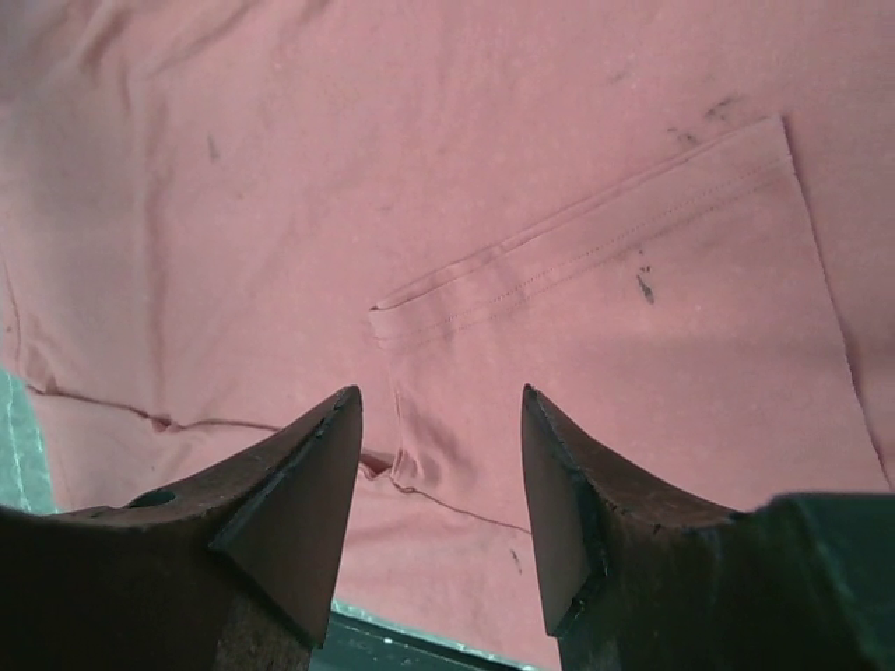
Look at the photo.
How far apart are the fingertips and the cloth near (234, 174)? Report lengths in centimeters. Tell me briefly. The cloth near (234, 174) is located 21.4 cm from the end effector's fingertips.
